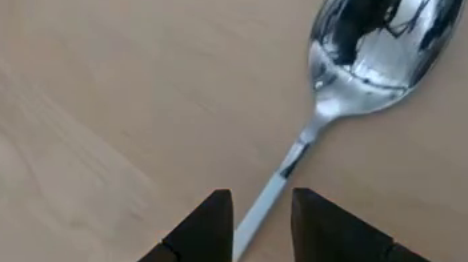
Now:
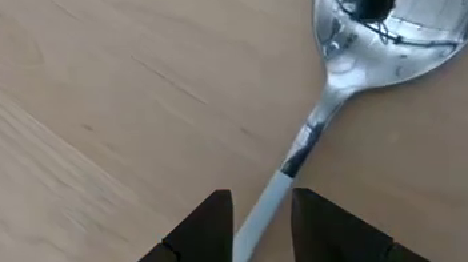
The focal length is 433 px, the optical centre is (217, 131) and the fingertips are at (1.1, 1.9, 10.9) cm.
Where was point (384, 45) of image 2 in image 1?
[356, 84]
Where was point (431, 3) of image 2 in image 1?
[388, 60]
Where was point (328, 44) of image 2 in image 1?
[317, 81]
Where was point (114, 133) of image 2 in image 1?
[146, 138]
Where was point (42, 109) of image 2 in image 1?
[89, 117]
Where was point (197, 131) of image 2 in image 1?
[212, 138]
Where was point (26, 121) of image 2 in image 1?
[75, 126]
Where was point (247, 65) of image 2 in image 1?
[253, 90]
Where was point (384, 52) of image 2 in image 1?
[356, 89]
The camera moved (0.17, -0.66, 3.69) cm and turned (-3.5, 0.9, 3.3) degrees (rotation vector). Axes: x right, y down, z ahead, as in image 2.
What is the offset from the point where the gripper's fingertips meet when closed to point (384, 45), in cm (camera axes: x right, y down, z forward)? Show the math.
Same point in image 1: (356, 84)
Lens distortion: small
Without the rotation = (356, 84) rotated by (3.5, -0.9, -3.3) degrees = (346, 50)
Parallax in x = 346 - 384 = -38 px
Pixels from centre = 346 - 217 = 129 px
Depth = (focal length * move right - pixels from centre * move ahead) / parallax = (433 * 0.17 - 129 * 3.69) / (-38) = (73.61 - 476.01) / (-38) = -402.4 / (-38) = 10.6 cm
Right of the camera = (x - centre x) * depth / focal length = (384 - 217) * 10.6 / 433 = 4.1 cm
Down from the camera = (y - centre y) * depth / focal length = (45 - 131) * 10.6 / 433 = -2.1 cm
Offset = (right, down, depth) - fingertips = (4.1, -2.1, 10.6) - (1.1, 1.9, 10.9) = (3.0, -4.0, -0.3) cm
Would the fingertips close on that exact spot? no
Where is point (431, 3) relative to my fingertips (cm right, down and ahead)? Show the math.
Same point in image 1: (388, 60)
Lens distortion: small
Without the rotation = (388, 60) rotated by (3.5, -0.9, -3.3) degrees = (377, 23)
Parallax in x = 377 - 431 = -54 px
Pixels from centre = 377 - 217 = 160 px
Depth = (focal length * move right - pixels from centre * move ahead) / parallax = (433 * 0.17 - 160 * 3.69) / (-54) = (73.61 - 590.4) / (-54) = -516.79 / (-54) = 9.6 cm
Right of the camera = (x - centre x) * depth / focal length = (431 - 217) * 9.6 / 433 = 4.7 cm
Down from the camera = (y - centre y) * depth / focal length = (3 - 131) * 9.6 / 433 = -2.8 cm
Offset = (right, down, depth) - fingertips = (4.7, -2.8, 9.6) - (1.1, 1.9, 10.9) = (3.6, -4.7, -1.3) cm
Would the fingertips close on that exact spot? no
